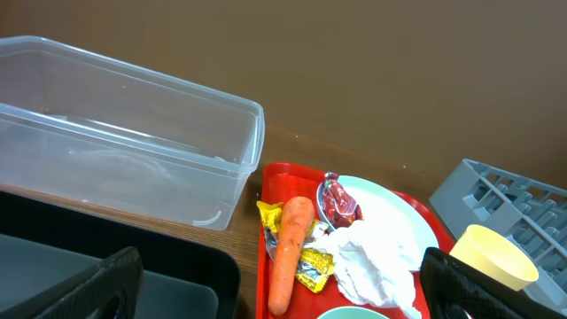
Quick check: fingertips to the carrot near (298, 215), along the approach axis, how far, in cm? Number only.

19.9

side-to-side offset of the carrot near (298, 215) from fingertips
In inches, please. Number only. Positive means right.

0.7

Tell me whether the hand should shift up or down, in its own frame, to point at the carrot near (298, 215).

down

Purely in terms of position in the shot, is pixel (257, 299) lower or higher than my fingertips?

lower

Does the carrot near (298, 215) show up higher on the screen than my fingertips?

yes

